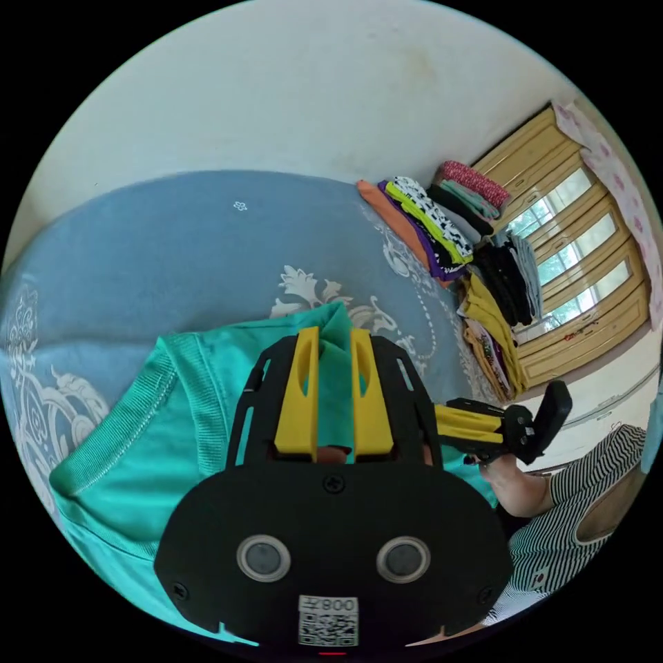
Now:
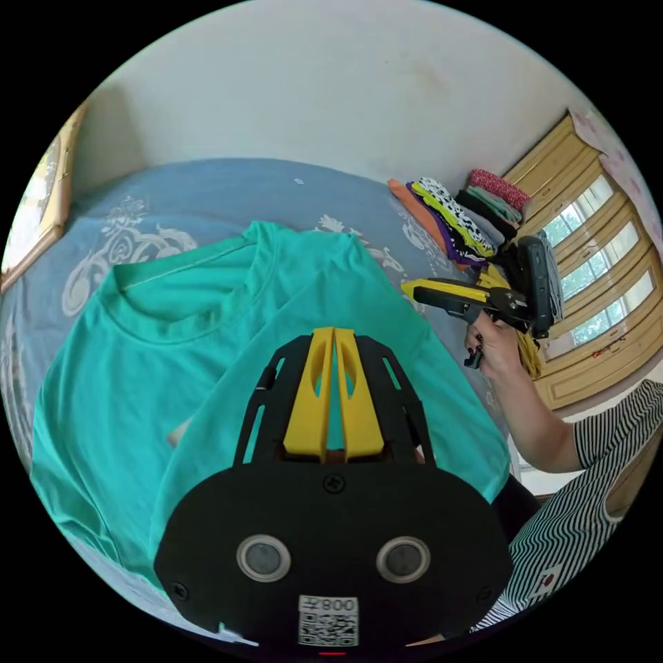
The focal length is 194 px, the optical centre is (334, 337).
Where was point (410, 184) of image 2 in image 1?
[383, 185]
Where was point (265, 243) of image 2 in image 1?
[204, 389]
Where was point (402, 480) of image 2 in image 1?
on the gripper
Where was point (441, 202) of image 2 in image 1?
[423, 209]
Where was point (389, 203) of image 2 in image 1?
[361, 214]
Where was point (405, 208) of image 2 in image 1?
[380, 218]
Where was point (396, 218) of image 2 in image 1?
[374, 238]
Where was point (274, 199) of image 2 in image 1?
[202, 256]
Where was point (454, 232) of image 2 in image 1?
[438, 245]
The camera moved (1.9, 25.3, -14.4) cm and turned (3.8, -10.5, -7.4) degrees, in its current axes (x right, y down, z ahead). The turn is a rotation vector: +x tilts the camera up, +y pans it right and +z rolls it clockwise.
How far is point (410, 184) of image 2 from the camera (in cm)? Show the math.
Match in image 1: (383, 185)
Lens distortion: too large to triangulate
Depth ≈ 86.6 cm
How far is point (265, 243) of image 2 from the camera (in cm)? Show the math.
Match in image 1: (204, 389)
Lens distortion: too large to triangulate
Depth ≈ 36.3 cm
